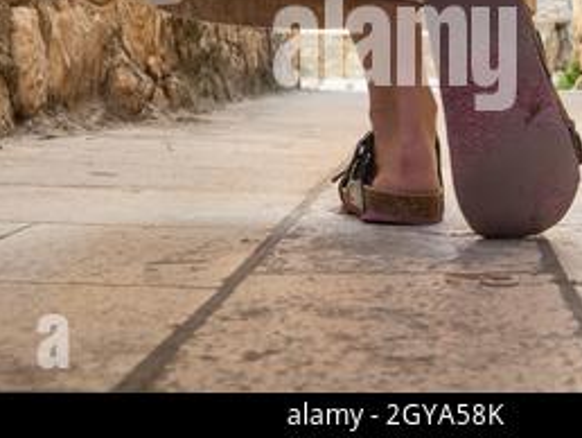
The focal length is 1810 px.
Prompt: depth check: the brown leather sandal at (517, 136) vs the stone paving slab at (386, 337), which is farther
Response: The brown leather sandal.

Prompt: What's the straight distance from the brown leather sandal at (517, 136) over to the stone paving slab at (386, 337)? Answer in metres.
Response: 0.348m.

